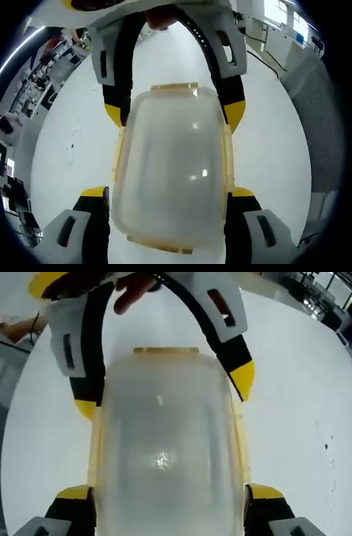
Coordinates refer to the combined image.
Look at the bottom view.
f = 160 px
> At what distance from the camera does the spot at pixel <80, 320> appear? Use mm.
71 mm
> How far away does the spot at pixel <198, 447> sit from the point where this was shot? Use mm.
159 mm
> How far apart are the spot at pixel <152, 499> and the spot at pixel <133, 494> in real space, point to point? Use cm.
2.0 cm
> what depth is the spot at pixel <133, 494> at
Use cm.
13.6 cm
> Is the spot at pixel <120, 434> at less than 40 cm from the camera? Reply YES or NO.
YES
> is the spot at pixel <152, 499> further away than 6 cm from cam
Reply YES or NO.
YES
